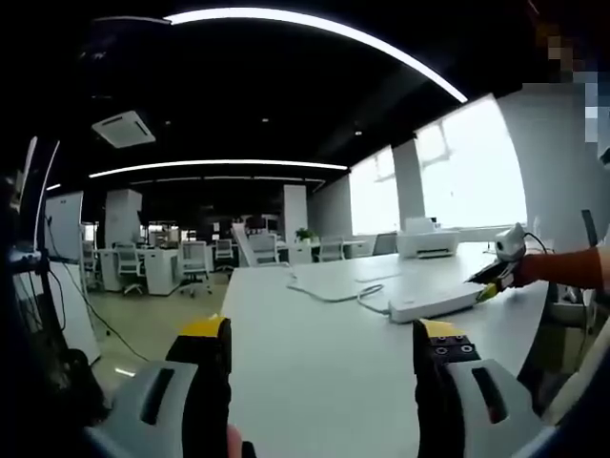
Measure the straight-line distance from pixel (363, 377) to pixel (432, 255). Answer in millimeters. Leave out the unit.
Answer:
1115
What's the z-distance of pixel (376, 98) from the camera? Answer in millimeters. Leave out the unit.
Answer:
2267
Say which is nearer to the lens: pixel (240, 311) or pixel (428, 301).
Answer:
pixel (428, 301)
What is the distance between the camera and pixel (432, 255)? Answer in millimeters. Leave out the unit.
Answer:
1088
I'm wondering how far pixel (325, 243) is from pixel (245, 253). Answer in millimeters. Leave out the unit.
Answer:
2165
